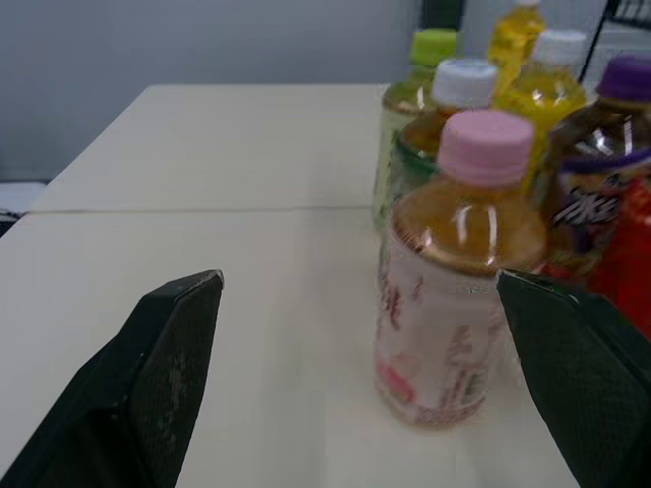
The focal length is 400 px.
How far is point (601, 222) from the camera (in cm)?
23.2
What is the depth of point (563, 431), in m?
0.075
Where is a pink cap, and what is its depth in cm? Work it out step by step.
Location: (484, 149)
Edges: (441, 137), (528, 158)
Apparent span = sqrt((528 - 441)^2 + (158 - 137)^2) = 89 px
Physical span: about 3.1 cm
Distance from the camera = focal length * physical span / apparent span = 400 * 3.1 / 89 = 13.9 cm
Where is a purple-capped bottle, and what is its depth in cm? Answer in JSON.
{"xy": [600, 147], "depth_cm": 21.4}
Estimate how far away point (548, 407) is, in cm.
8.0
